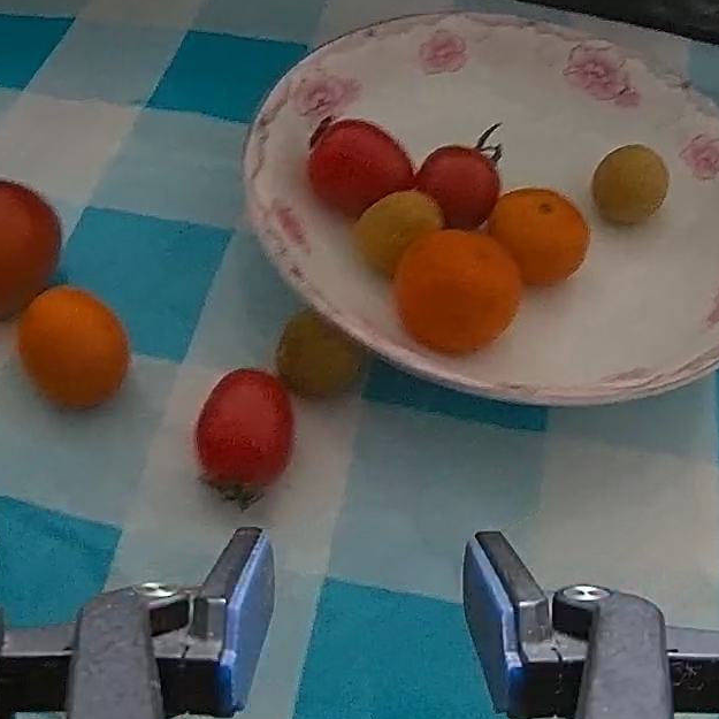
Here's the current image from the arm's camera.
Prompt: Would the red cherry tomato at pixel 243,428 make it through a 60 mm-wide passage?
Response: Yes

Prompt: I want to know how far the red cherry tomato at pixel 243,428 is from the camera.
Response: Roughly 226 mm

Prompt: Estimate the true distance between the red cherry tomato at pixel 243,428 and the small tan-brown round fruit at pixel 633,178.
Response: Roughly 161 mm

